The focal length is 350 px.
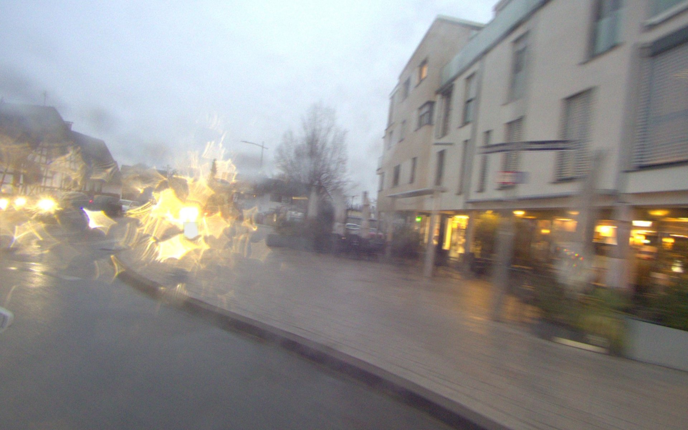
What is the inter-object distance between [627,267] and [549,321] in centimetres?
438

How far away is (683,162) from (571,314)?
4.41 m

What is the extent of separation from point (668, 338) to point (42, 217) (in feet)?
71.1

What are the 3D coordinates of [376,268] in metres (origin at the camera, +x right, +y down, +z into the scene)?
(1.08, 1.48, 12.35)

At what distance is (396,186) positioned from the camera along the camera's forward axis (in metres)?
25.7

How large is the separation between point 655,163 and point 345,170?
1555 cm

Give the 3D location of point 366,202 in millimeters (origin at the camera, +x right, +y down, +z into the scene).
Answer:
(1011, -1037, 16946)

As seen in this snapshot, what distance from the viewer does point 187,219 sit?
6001 cm

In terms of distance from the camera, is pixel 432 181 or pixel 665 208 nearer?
pixel 665 208

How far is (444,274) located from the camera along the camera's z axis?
1338cm

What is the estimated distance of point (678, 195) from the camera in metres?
7.07

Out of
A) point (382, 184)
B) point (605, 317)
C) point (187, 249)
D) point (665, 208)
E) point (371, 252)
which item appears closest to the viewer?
point (605, 317)

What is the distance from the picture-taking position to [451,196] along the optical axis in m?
17.4

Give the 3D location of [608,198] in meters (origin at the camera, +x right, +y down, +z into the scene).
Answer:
(6.37, -0.61, 8.55)

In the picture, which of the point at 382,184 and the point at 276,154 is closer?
the point at 276,154

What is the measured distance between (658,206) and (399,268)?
7.75m

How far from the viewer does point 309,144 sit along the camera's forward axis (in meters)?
22.1

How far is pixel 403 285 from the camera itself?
29.1 feet

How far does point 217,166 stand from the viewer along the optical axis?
7592 cm

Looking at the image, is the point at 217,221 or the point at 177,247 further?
the point at 217,221

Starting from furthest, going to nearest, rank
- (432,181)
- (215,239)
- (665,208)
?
1. (432,181)
2. (215,239)
3. (665,208)

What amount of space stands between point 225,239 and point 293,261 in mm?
9098

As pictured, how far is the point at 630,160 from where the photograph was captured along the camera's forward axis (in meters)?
8.17
